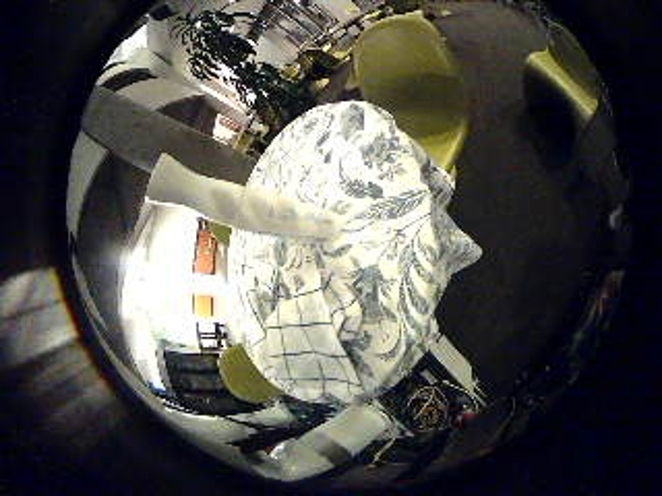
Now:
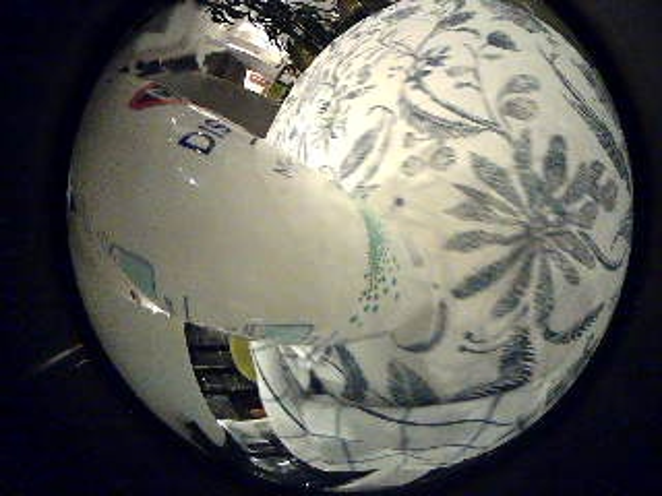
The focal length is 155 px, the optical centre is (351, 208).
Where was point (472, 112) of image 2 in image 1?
[309, 195]
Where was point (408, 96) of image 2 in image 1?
[298, 188]
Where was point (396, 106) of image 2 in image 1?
[295, 192]
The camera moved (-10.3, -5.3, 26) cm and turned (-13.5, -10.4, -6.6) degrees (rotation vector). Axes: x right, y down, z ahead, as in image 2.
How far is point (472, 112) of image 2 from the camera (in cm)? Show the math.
In image 1: (309, 195)
Lens distortion: too large to triangulate
Depth by eye: about 7.3 cm
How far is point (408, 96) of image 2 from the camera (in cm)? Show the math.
In image 1: (298, 188)
Lens distortion: too large to triangulate
Depth by eye: about 11.0 cm
